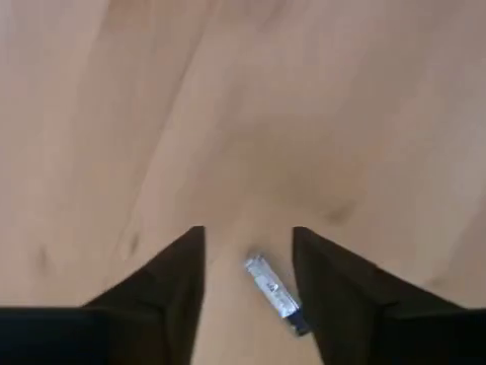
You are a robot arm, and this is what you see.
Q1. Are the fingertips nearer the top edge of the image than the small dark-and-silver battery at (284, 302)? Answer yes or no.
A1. yes

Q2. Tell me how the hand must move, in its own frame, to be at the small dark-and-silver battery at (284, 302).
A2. right 1.8cm; down 5.0cm; forward 3.2cm

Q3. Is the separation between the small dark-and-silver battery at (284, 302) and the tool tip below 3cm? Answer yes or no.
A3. no

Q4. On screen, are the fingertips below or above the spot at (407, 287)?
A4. above

